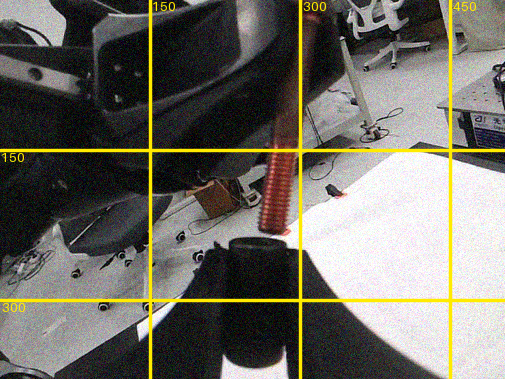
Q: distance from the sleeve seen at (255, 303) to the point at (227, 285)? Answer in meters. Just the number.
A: 0.009
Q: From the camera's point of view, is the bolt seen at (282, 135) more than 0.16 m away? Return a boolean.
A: False
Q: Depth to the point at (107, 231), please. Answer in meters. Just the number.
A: 2.058
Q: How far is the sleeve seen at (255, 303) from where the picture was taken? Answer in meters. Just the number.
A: 0.106
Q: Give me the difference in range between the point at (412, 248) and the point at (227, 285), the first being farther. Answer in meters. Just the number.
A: 0.432
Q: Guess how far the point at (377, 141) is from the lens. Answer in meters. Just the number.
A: 2.515
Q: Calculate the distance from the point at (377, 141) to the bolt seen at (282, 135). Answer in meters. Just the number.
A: 2.539
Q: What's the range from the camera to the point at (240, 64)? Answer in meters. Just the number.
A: 0.108
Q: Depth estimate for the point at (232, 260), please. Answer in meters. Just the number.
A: 0.109
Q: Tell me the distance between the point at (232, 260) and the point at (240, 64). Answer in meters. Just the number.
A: 0.055
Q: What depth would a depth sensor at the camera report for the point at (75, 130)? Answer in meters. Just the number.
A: 0.126
